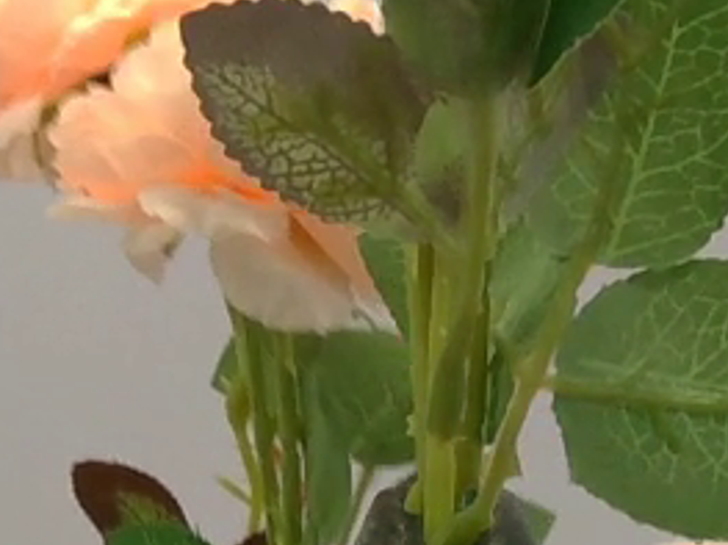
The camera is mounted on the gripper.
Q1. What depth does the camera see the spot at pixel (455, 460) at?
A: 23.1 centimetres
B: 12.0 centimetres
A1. B

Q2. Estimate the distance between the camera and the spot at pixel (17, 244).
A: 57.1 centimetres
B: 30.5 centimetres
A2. A

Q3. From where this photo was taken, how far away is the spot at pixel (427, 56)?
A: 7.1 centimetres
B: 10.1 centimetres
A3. B

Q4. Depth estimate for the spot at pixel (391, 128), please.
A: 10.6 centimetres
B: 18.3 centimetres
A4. A

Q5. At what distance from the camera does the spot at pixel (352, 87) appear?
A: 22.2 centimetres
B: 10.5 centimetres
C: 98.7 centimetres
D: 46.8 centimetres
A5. B

